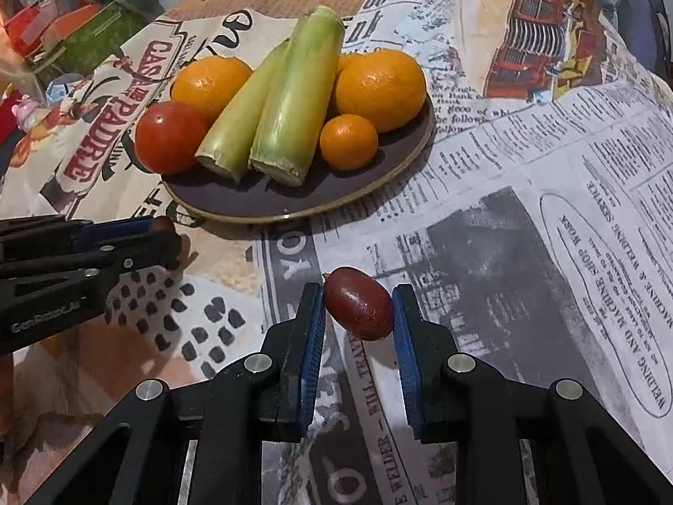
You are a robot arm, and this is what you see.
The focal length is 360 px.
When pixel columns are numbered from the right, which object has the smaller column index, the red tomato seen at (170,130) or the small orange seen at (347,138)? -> the small orange
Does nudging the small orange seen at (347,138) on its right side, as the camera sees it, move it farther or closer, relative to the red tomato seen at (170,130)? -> closer
